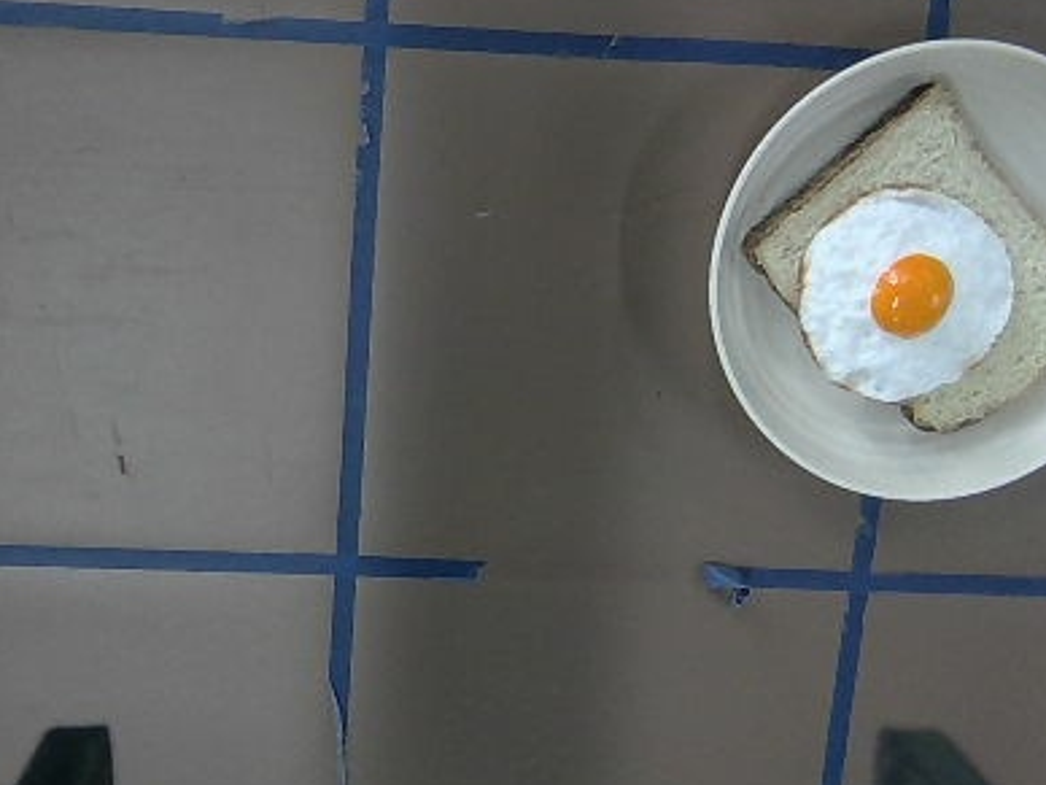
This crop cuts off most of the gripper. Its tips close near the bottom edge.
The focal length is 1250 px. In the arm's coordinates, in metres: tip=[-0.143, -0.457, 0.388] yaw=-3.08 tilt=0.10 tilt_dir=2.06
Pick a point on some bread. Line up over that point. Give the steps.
Bread: pixel (923, 144)
Where the gripper would land: (379, 267)
Error right in the image ≈ 0.230 m
Error up in the image ≈ 0.053 m
Image right, in the arm's axes = (cos(yaw), sin(yaw)) = (cos(-3.08), sin(-3.08)) = (-0.998, -0.062)
Image up, in the arm's axes = (-sin(yaw), cos(yaw)) = (0.062, -0.998)
Move = error right * image right + error up * image up = 0.230 * (-0.998, -0.062) + 0.053 * (0.062, -0.998) = (-0.226, -0.067) m
Target = tip + move = (-0.143, -0.457) + (-0.226, -0.067) = (-0.369, -0.524) m
Length of the move = sqrt((-0.226)^2 + (-0.067)^2) = 0.236 m
Lined up already (within 0.02 m)? 0.236 >= 0.02, so no
